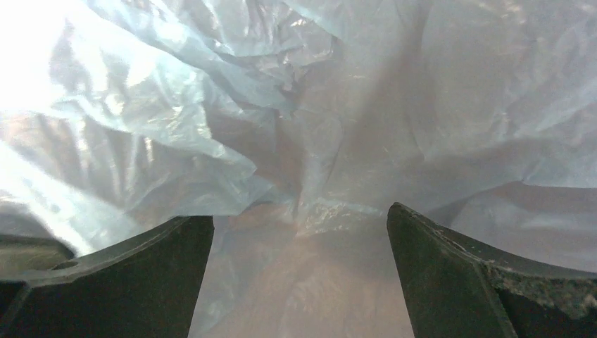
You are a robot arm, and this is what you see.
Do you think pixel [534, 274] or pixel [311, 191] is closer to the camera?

pixel [534, 274]

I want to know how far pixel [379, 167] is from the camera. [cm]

15.5

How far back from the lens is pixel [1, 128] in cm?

13.7

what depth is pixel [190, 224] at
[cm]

11.9

